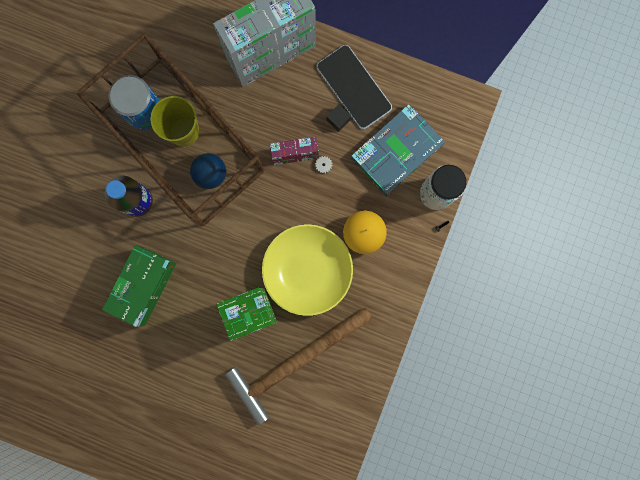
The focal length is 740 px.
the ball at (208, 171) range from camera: 1.3 m
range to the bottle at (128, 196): 1.3 m
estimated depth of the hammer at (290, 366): 1.4 m
